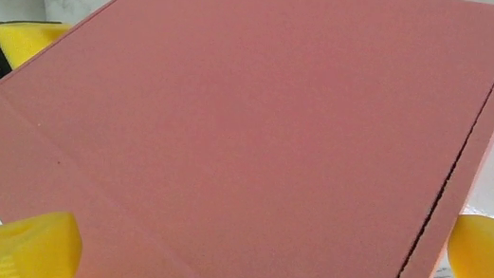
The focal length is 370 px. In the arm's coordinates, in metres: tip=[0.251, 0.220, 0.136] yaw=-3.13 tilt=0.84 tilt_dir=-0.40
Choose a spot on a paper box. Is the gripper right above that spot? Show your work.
Paper box: pixel (263, 139)
Going straight down, the gripper lands at: (263, 232)
Offset right in the picture ≈ -0.016 m
Offset up in the picture ≈ 0.018 m
Picture right, in the arm's axes = (cos(yaw), sin(yaw)) = (cos(-3.13), sin(-3.13)) = (-1.000, -0.012)
Picture up, in the arm's axes = (-sin(yaw), cos(yaw)) = (0.012, -1.000)
Move = offset right · picture right + offset up · picture up = -0.016 · (-1.000, -0.012) + 0.018 · (0.012, -1.000) = (0.016, -0.018) m
New position = tip + move = (0.251, 0.220) + (0.016, -0.018) = (0.267, 0.202) m
Distance to move = √(0.016² + (-0.018)²) = 0.024 m
Lined up (within 0.02 m)? 0.024 ≥ 0.02, so no
